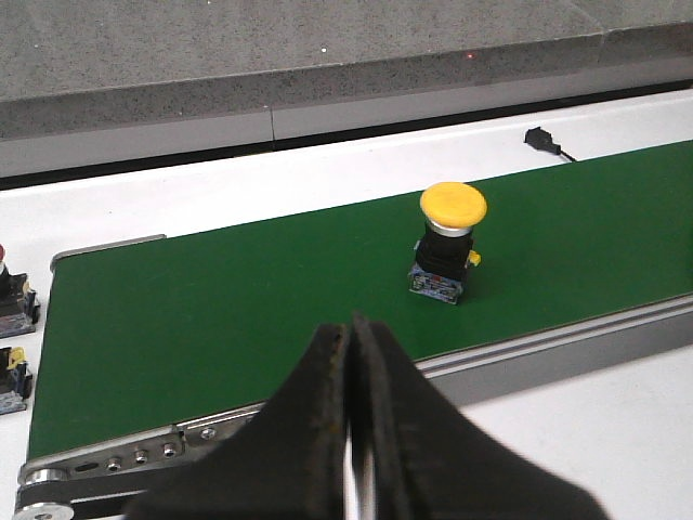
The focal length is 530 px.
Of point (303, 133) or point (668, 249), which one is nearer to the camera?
point (668, 249)

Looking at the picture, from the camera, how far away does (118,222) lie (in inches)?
19.74

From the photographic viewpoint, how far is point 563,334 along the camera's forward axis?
0.338 m

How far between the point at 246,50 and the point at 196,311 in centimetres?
31.3

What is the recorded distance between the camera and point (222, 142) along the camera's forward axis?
22.58 inches

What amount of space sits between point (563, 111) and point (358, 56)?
27.0 centimetres

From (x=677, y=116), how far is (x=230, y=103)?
51.5 centimetres

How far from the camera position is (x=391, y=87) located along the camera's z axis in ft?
1.848

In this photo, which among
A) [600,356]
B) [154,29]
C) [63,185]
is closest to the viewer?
[600,356]

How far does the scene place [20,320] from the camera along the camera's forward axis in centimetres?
40.2

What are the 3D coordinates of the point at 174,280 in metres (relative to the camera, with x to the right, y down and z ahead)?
(-0.118, 0.030, 0.363)

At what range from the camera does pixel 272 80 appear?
52.4 centimetres

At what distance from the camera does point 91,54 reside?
53.6cm

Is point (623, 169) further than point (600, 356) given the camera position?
Yes

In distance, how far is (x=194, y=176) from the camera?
0.553 meters

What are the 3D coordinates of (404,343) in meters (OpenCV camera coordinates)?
(0.035, 0.066, 0.325)

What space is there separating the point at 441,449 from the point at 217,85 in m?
0.497

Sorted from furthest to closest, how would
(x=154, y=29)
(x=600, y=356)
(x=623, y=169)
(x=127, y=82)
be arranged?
(x=154, y=29), (x=127, y=82), (x=623, y=169), (x=600, y=356)

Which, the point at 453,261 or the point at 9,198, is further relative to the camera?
the point at 9,198

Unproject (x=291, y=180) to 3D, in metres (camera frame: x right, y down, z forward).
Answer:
(-0.058, -0.058, 0.548)

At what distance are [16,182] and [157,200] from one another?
0.496 feet

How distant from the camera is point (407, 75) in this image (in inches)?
21.94

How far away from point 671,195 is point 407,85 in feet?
0.894
